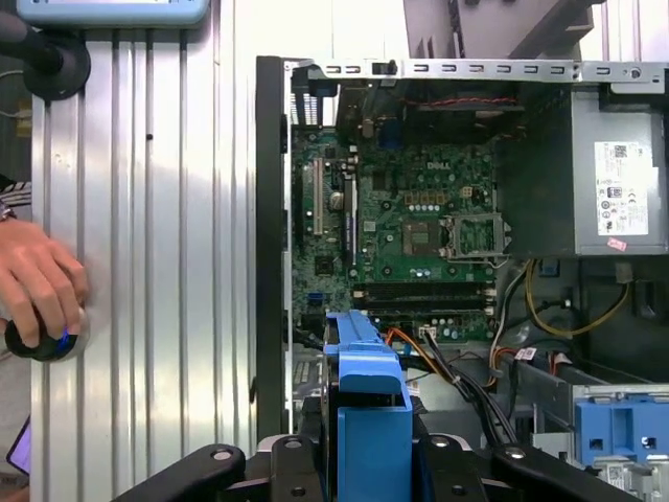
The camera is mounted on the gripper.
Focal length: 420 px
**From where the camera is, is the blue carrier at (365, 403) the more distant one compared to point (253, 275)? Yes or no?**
No

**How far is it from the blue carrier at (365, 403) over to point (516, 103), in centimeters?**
31.6 cm

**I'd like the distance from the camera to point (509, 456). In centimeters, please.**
10.6 cm

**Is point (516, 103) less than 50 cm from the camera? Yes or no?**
Yes

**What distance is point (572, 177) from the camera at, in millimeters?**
340 mm

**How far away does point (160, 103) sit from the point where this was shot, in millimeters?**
492 mm

